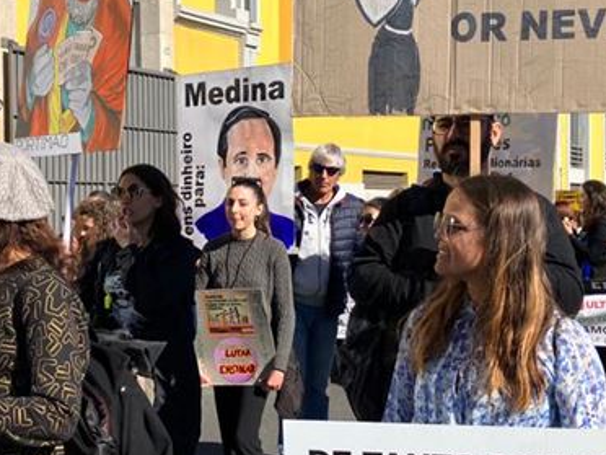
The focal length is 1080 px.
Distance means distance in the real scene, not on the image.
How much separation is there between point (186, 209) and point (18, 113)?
143 cm

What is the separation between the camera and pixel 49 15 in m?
6.34

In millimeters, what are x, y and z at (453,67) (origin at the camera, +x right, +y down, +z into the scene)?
(535, -572, 3978)

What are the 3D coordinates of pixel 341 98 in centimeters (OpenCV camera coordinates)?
(14, -48, 408)

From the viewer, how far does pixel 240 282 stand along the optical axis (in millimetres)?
5237

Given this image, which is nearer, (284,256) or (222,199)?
(284,256)

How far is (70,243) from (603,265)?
5983 millimetres

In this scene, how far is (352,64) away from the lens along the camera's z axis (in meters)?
4.05

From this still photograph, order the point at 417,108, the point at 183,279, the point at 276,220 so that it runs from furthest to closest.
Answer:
1. the point at 276,220
2. the point at 183,279
3. the point at 417,108

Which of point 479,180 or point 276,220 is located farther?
point 276,220

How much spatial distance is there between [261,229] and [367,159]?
24791 millimetres

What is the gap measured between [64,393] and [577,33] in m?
2.21

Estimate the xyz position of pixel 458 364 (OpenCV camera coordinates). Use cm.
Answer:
(37, 33, 264)

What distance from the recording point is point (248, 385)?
5079 millimetres

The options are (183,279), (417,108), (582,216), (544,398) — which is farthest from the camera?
(582,216)

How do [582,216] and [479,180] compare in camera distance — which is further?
[582,216]

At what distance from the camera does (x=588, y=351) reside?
8.52ft

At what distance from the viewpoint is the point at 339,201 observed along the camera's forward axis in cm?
651

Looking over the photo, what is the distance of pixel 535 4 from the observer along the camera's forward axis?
3876 mm

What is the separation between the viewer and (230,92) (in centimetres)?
728

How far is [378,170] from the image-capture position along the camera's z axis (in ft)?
102

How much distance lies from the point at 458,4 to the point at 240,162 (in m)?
3.36

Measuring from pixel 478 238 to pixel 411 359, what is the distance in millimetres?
367
